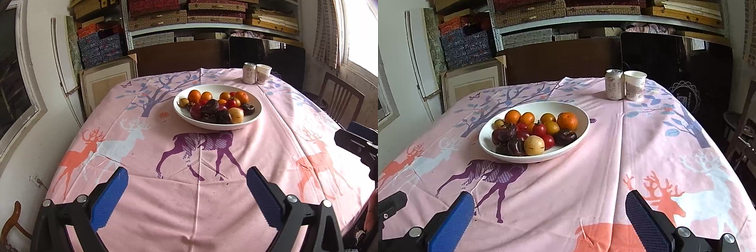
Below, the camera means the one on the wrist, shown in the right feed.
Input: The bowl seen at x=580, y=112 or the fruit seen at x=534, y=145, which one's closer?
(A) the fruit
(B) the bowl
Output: (A) the fruit
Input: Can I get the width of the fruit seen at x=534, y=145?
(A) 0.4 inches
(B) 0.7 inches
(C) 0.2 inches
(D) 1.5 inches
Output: (D) 1.5 inches
